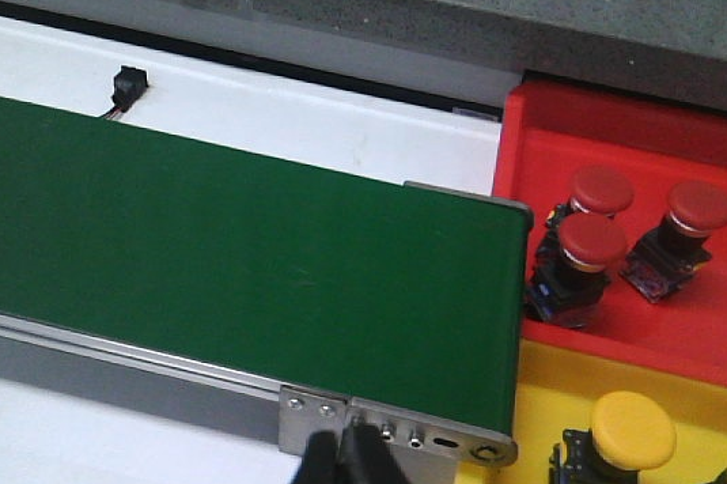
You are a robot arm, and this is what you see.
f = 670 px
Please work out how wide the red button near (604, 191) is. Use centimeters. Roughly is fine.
4 centimeters
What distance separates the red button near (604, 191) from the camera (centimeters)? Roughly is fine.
40 centimeters
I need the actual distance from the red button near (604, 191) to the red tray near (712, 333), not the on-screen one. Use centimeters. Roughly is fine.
13 centimeters
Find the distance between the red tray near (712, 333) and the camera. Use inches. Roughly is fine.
17 inches
